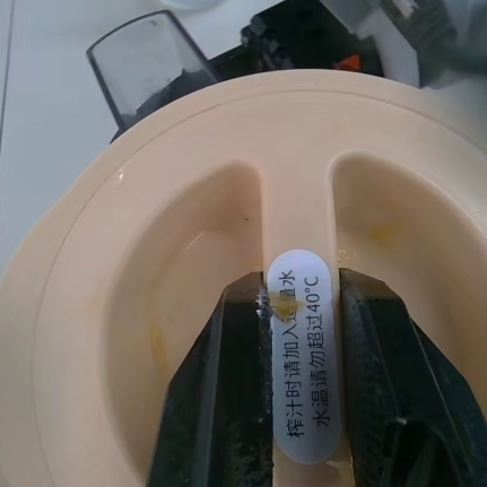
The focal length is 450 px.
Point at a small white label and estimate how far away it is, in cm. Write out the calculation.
Position in the image: (307, 424)
Endpoints: (299, 250), (309, 463)
Size in pixels = sqrt((309 - 299)^2 + (463 - 250)^2) = 213 px
Actual size ≈ 4.1 cm
Distance from the camera = focal length * actual size / size in pixels = 450 * 4.1 / 213 = 8.7 cm
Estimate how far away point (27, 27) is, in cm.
35.9
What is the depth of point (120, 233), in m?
0.10
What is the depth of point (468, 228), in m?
0.10
